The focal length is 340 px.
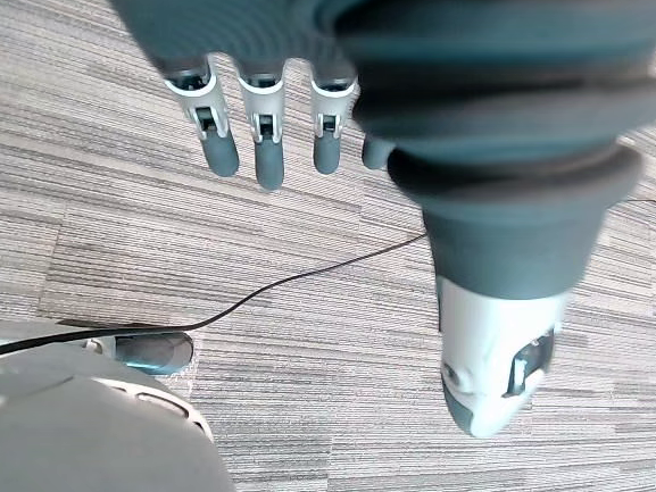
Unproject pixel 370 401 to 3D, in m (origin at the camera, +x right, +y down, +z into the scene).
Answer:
(0.080, 0.296, 0.655)

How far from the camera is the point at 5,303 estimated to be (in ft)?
1.58

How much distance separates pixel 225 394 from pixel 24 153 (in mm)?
476

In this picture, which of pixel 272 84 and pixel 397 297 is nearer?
pixel 272 84

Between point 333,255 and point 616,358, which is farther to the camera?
point 616,358

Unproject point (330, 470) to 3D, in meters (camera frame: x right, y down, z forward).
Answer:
(0.004, 0.404, 0.617)

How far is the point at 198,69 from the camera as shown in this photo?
110mm

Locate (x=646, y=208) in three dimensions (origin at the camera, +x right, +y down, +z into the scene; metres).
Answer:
(0.933, -0.110, 1.007)

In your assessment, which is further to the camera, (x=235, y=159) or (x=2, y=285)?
(x=2, y=285)

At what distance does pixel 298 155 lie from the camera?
649mm

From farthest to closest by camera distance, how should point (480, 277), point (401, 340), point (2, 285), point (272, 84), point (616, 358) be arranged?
1. point (616, 358)
2. point (401, 340)
3. point (2, 285)
4. point (272, 84)
5. point (480, 277)

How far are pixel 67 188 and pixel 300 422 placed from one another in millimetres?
534

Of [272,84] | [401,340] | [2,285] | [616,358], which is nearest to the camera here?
[272,84]

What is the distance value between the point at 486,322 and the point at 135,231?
1.911 ft

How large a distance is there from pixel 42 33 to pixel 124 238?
0.34 m

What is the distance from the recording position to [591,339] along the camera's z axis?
86.9cm

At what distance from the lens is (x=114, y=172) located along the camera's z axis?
1.773ft

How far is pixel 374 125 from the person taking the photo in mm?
61

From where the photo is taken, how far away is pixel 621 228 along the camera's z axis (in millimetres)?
955

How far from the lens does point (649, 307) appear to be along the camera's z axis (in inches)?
37.81

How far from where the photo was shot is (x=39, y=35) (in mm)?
527

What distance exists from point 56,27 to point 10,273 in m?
0.38

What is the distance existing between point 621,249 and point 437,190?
1186mm
